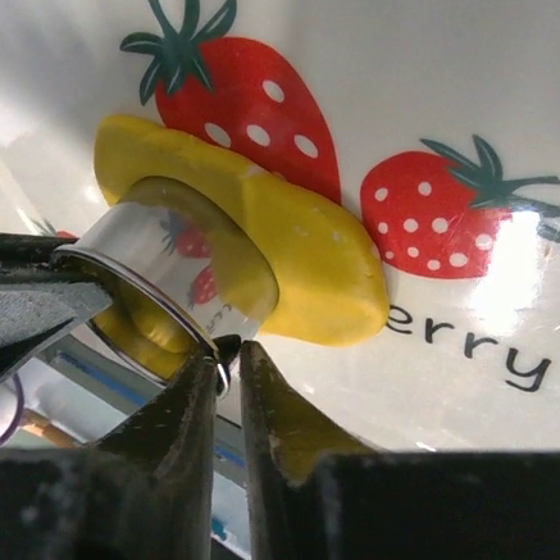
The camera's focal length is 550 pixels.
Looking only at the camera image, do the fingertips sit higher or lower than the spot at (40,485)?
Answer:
Higher
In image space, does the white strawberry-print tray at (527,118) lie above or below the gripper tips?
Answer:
Above
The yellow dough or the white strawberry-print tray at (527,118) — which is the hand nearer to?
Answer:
The yellow dough
